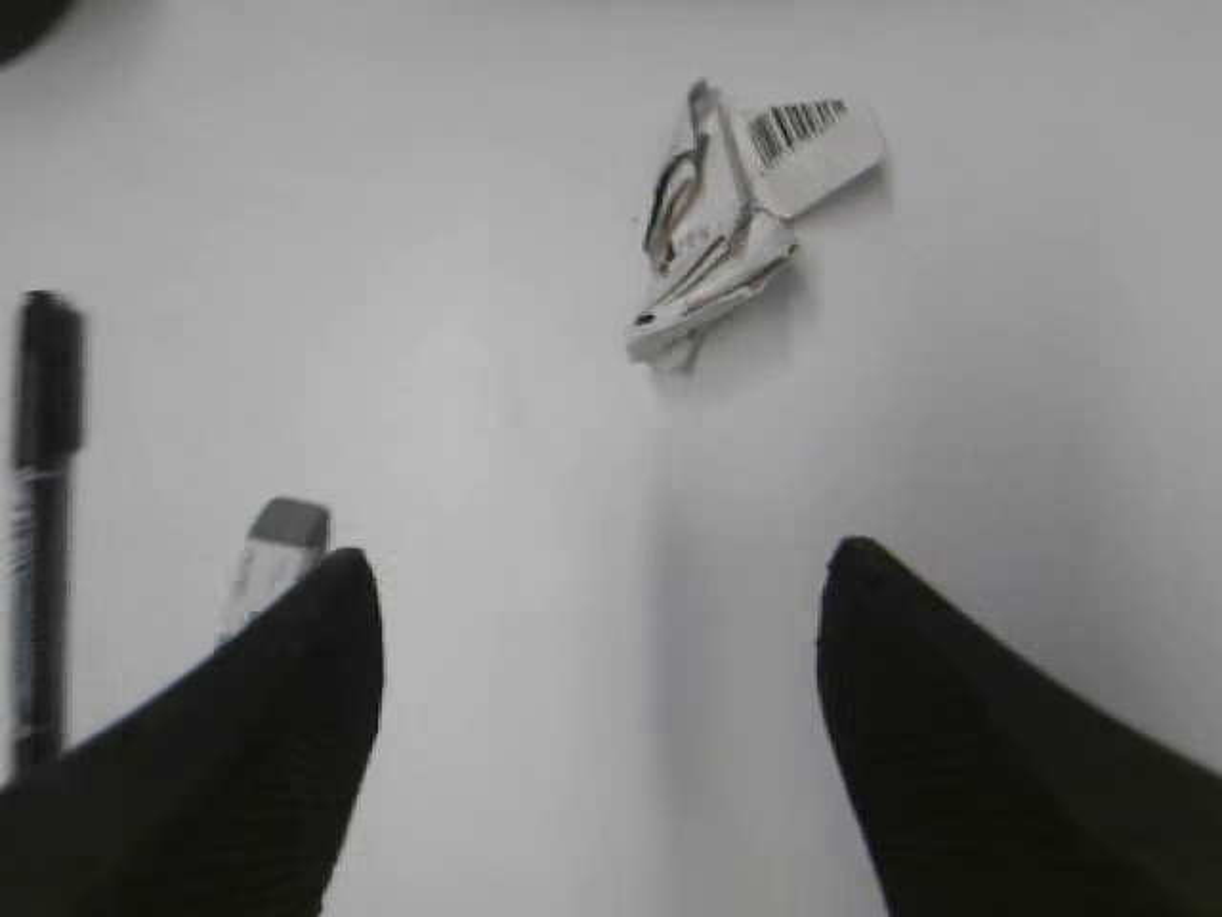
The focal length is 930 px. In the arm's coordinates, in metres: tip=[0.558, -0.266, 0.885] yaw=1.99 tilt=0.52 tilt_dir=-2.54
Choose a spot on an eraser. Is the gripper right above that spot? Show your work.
Eraser: at (273, 554)
Going straight down, the gripper lands at: (642, 566)
Gap right in the image: about -0.087 m
Gap up in the image: about 0.002 m
Image right, in the arm's axes = (cos(yaw), sin(yaw)) = (cos(1.99), sin(1.99)) = (-0.407, 0.913)
Image up, in the arm's axes = (-sin(yaw), cos(yaw)) = (-0.913, -0.407)
Move = gap right * image right + gap up * image up = -0.087 * (-0.407, 0.913) + 0.002 * (-0.913, -0.407) = (0.034, -0.080) m
New position = tip + move = (0.558, -0.266) + (0.034, -0.080) = (0.592, -0.346) m
Length of the move = sqrt(0.034^2 + (-0.080)^2) = 0.087 m
Lined up (within 0.02 m)? 0.087 >= 0.02, so no
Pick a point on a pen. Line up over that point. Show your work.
Pen: at (39, 516)
Going straight down, the gripper lands at: (642, 566)
Gap right in the image: about -0.145 m
Gap up in the image: about 0.012 m
Image right, in the arm's axes = (cos(yaw), sin(yaw)) = (cos(1.99), sin(1.99)) = (-0.407, 0.913)
Image up, in the arm's axes = (-sin(yaw), cos(yaw)) = (-0.913, -0.407)
Move = gap right * image right + gap up * image up = -0.145 * (-0.407, 0.913) + 0.012 * (-0.913, -0.407) = (0.048, -0.137) m
New position = tip + move = (0.558, -0.266) + (0.048, -0.137) = (0.606, -0.403) m
Length of the move = sqrt(0.048^2 + (-0.137)^2) = 0.145 m
Lined up before moving (within 0.02 m)? 0.145 >= 0.02, so no
